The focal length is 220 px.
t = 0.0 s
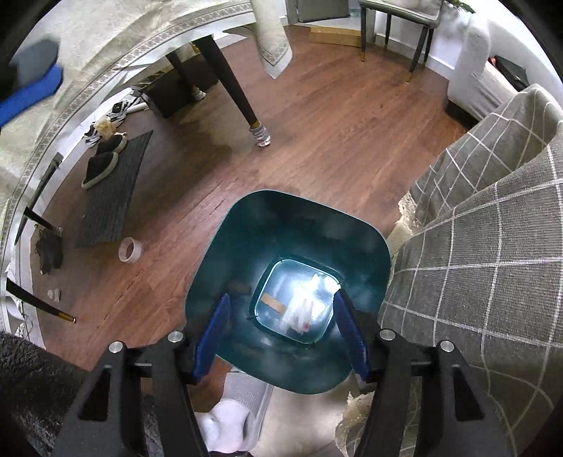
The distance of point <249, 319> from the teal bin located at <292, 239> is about 0.220 meters.
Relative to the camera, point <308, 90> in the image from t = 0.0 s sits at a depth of 0.785 meters.
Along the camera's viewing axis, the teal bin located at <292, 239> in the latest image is 0.435 meters out.
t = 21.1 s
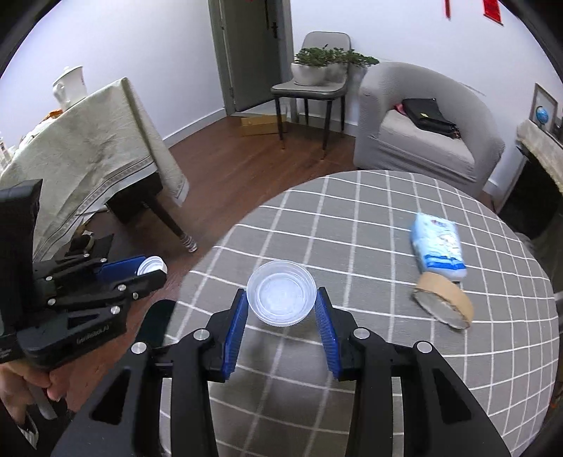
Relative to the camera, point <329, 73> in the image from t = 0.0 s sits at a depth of 0.832 meters.
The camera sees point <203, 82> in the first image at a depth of 0.823 meters.
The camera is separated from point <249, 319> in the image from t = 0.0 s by 0.485 meters.
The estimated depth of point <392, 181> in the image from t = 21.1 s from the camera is 0.255 meters.
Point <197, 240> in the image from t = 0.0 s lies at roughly 0.594 meters from the camera.
